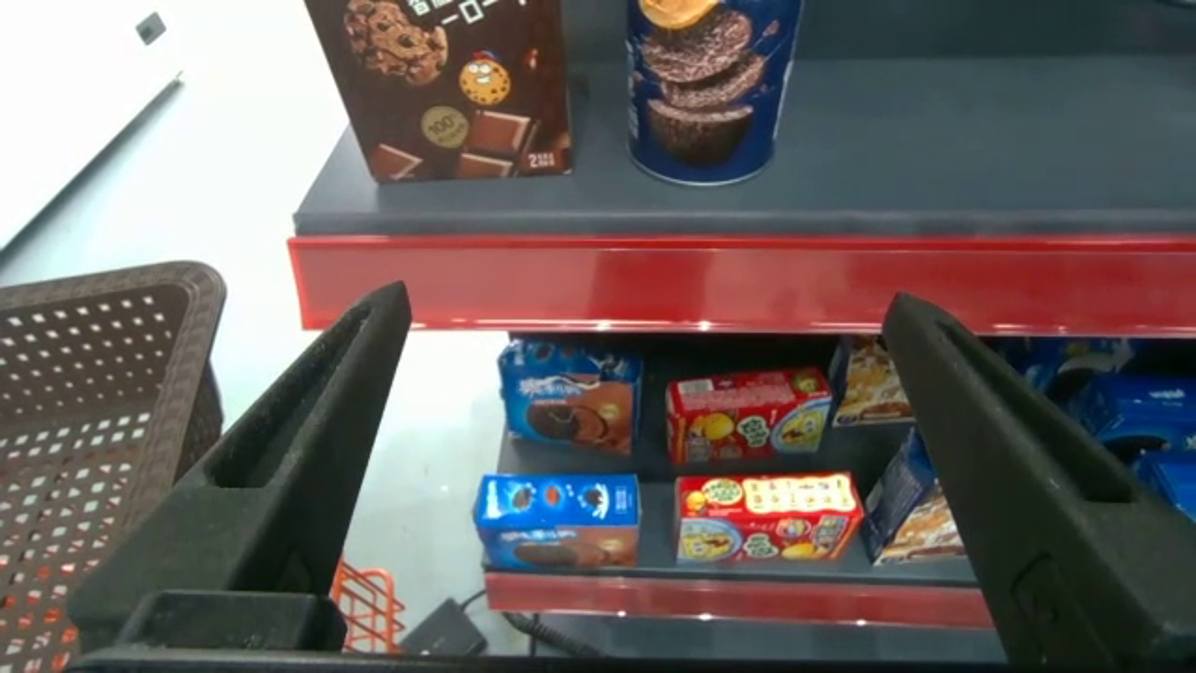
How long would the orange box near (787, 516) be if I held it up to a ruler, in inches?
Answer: I'd guess 5.5 inches.
